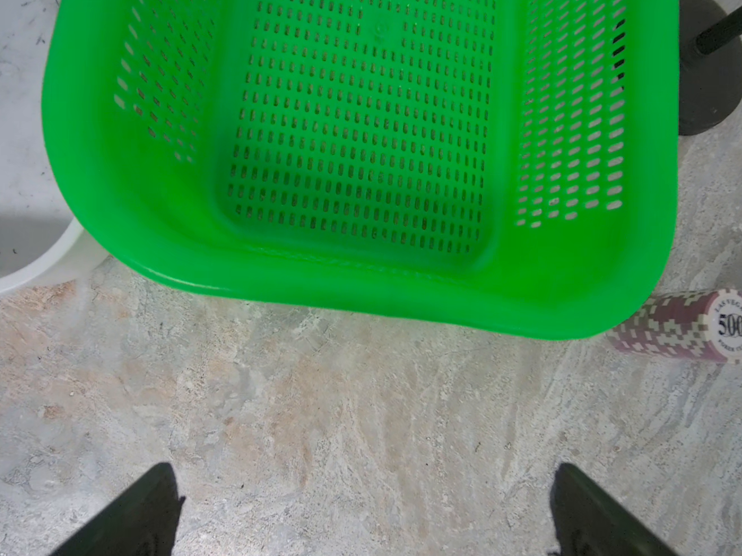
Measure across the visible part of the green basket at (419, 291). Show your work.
Physical size ≈ 26.9 cm
Edge pixels: (43, 126), (677, 126)
Size in the image = 677 - 43 = 634 px
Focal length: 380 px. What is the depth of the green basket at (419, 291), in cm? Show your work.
Depth = focal length · physical size / size in the image = 380 · 26.9 / 634 = 16.1 cm
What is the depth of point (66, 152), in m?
0.134
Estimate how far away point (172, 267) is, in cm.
13.7
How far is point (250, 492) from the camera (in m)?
0.223
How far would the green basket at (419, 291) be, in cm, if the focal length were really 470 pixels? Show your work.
Depth = focal length · physical size / size in the image = 470 · 26.9 / 634 = 19.9 cm
